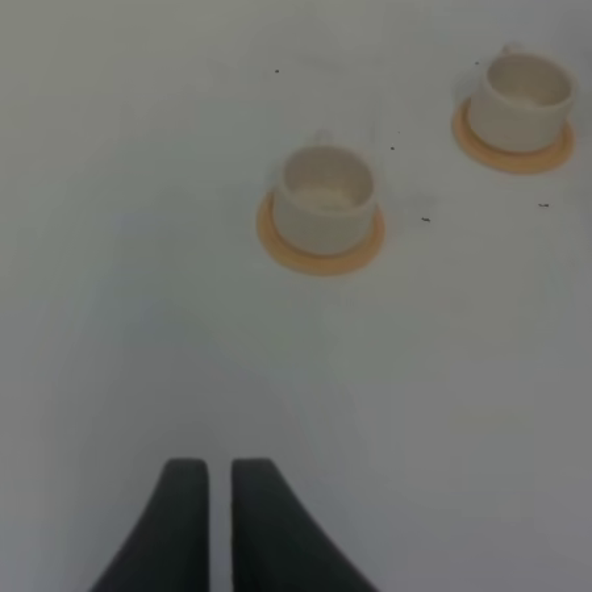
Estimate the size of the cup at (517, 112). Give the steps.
Physical span ~ 5.3 cm
Edge pixels: (501, 151), (541, 56)
Span in pixels = sqrt((541 - 501)**2 + (151 - 56)**2) = 103 px
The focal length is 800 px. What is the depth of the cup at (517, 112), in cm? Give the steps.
Depth = focal length * physical span / span in pixels = 800 * 5.3 / 103 = 41.2 cm
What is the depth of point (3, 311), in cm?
37.9
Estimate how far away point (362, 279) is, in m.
0.39
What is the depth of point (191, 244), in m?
0.40
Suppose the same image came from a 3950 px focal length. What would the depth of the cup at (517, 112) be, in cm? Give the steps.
Depth = focal length * physical span / span in pixels = 3950 * 5.3 / 103 = 203.3 cm
